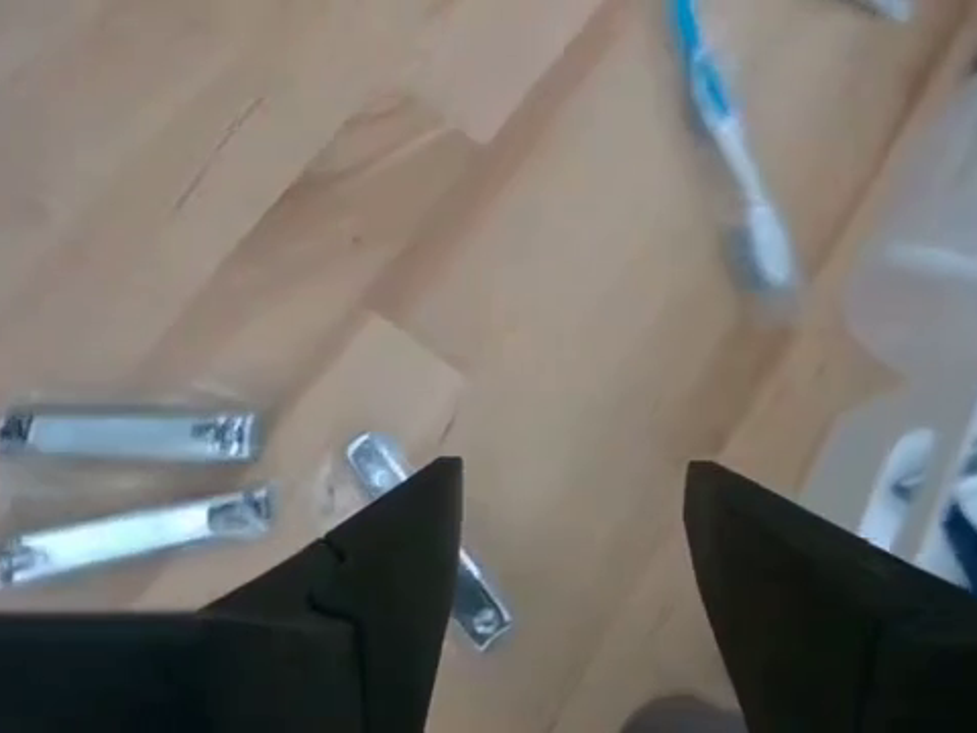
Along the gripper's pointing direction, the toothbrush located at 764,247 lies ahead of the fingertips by 14.5 cm.
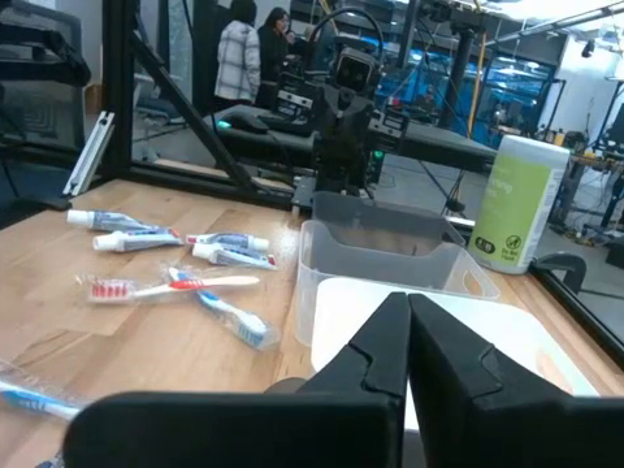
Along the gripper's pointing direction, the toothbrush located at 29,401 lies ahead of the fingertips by 10.7 cm.
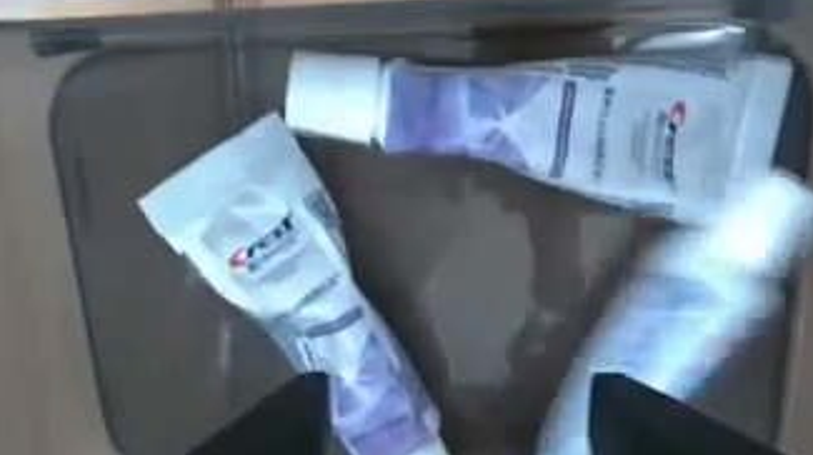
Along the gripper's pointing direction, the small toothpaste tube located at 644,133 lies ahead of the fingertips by 6.7 cm.
